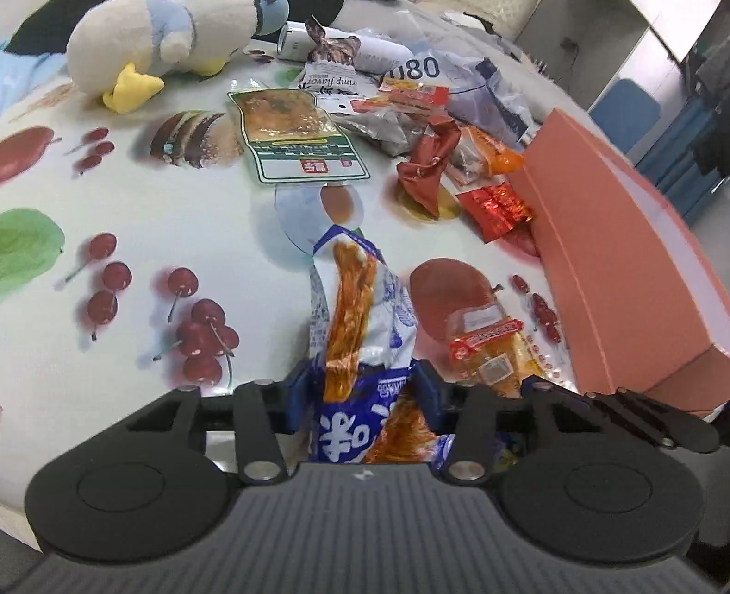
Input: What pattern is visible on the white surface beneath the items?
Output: The white surface is printed with pictures of food, including small dark red fruits with stems.
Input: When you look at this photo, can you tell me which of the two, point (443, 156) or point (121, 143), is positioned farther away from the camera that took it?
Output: point (443, 156)
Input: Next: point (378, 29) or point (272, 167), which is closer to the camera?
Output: point (272, 167)
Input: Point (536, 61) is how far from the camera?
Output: around 156.7 centimetres
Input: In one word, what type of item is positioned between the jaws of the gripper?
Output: Packet
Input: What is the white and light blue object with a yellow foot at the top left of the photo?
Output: A plush toy
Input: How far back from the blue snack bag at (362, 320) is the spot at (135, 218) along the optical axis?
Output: around 5.5 centimetres
